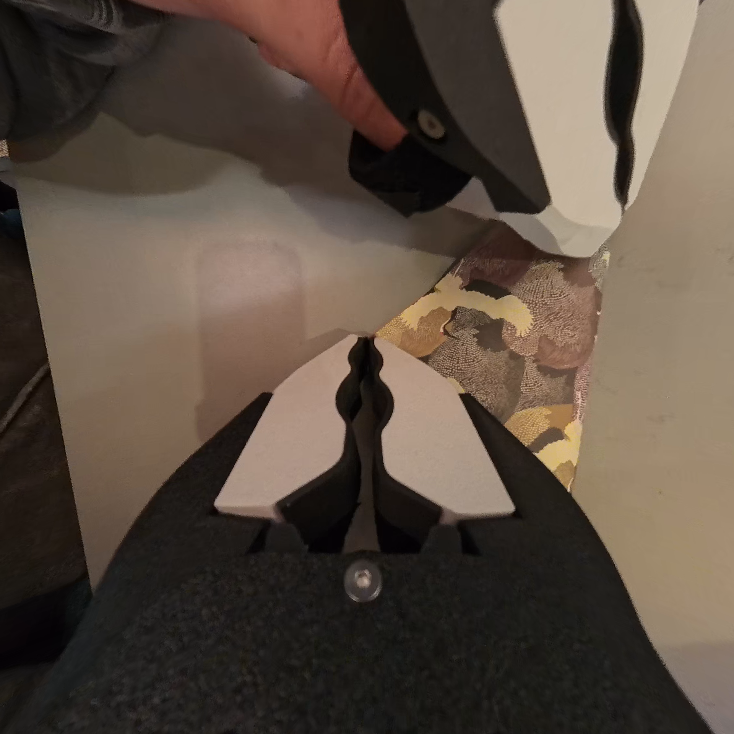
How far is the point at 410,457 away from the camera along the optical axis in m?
0.07

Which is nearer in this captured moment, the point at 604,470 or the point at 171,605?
the point at 171,605

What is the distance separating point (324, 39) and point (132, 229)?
0.14 m

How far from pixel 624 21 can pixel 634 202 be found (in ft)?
0.31

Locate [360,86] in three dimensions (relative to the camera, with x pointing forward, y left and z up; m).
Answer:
(0.070, 0.001, 0.064)

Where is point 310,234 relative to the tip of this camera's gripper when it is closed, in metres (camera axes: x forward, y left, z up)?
(0.004, 0.026, 0.053)

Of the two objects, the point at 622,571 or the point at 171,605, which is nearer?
the point at 171,605

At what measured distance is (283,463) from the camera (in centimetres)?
7.2

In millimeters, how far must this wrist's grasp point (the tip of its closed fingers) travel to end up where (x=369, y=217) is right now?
59

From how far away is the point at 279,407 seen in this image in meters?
0.09

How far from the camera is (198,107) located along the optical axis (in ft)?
0.48

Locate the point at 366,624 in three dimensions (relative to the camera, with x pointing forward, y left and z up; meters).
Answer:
(0.044, 0.000, -0.037)

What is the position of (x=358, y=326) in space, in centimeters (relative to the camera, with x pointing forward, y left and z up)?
(14.7, 0.4, 1.9)

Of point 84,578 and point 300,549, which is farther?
point 84,578

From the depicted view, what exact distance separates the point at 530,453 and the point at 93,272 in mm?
207

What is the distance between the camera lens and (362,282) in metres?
0.15

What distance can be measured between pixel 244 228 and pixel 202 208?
0.076 ft

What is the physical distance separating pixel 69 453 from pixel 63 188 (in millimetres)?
135

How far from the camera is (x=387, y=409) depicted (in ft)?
0.29

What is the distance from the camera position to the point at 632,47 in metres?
0.07

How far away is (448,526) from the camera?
6.0cm

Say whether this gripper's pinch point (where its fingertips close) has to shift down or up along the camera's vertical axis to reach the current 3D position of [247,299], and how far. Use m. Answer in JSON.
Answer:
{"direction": "up", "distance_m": 0.022}

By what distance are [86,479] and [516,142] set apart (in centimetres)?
22.8

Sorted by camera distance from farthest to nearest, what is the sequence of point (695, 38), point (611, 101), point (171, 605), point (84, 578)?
1. point (84, 578)
2. point (695, 38)
3. point (611, 101)
4. point (171, 605)

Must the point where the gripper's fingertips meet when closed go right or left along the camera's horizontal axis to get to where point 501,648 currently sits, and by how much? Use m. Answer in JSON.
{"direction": "right", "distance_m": 0.019}

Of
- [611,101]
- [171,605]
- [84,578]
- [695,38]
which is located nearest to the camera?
[171,605]

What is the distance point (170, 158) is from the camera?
0.15 meters
